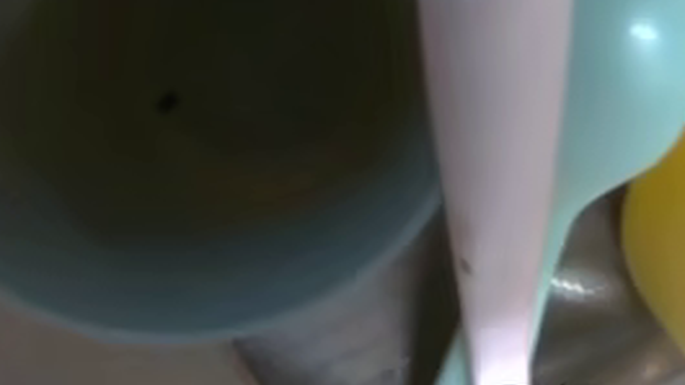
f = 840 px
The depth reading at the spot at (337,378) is twenty-one centimetres.
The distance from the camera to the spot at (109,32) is nineteen centimetres.
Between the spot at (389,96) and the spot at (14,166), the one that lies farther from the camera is the spot at (389,96).
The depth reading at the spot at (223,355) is twenty centimetres.
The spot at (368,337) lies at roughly twenty centimetres from the camera.
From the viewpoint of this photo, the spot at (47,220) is fourteen centimetres away.
